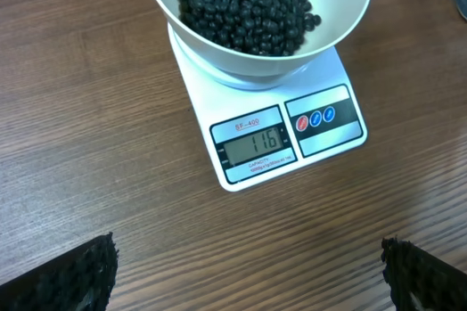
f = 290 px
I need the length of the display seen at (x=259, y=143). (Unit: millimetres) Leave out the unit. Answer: 50
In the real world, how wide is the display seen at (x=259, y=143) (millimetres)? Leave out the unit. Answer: 21
